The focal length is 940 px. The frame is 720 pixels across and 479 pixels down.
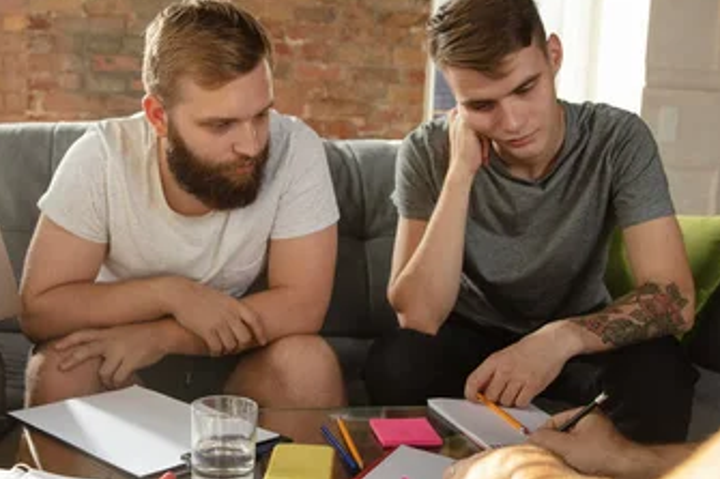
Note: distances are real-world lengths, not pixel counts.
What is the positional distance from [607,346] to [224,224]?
29.5 inches

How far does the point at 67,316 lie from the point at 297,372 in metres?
0.44

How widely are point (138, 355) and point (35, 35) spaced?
95.6 inches

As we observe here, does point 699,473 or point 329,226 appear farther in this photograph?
point 329,226

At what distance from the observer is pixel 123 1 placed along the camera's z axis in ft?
12.2

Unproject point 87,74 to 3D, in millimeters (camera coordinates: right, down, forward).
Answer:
(-1089, -660, 3717)

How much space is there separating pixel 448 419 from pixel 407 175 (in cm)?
73

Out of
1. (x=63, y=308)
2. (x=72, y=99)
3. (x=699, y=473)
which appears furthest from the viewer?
(x=72, y=99)

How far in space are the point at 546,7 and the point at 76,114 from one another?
2.33 metres

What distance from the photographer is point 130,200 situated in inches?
70.9

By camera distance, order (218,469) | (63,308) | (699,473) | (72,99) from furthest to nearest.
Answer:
(72,99) → (63,308) → (218,469) → (699,473)

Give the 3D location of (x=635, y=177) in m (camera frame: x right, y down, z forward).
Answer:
(0.52, -0.12, 1.86)

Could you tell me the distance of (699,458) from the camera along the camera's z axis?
2.03 feet

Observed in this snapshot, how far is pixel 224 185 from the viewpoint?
5.83 feet

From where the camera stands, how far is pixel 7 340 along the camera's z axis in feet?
7.19

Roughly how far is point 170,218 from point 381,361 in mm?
498

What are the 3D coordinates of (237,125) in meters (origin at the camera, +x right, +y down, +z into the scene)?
(-0.23, -0.21, 1.73)

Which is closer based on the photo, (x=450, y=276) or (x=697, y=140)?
(x=450, y=276)

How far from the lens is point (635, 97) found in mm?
4015

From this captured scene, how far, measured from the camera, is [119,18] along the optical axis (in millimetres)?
3722

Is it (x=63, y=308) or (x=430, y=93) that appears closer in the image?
(x=63, y=308)

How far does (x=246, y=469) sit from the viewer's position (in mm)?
1089

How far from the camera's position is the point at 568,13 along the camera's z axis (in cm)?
445
